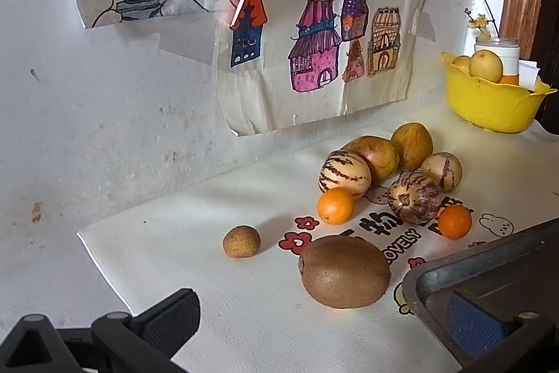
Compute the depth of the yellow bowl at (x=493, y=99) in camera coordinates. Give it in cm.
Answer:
56.4
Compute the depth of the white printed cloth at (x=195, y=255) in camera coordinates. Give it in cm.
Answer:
30.4
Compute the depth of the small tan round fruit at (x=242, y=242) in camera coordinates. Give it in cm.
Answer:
29.6
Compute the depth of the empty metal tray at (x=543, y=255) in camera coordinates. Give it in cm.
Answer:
35.0
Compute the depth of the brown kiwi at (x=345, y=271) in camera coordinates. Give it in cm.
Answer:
25.4
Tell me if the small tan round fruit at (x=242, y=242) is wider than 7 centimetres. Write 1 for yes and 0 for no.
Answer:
0
